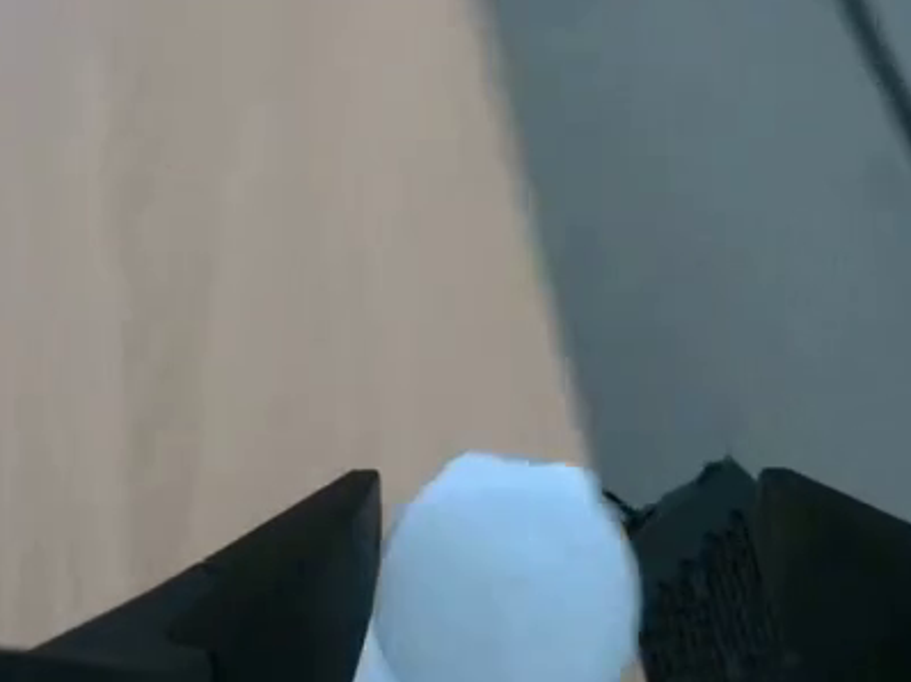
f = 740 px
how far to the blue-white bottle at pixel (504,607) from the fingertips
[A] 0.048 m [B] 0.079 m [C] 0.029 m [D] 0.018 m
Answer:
D
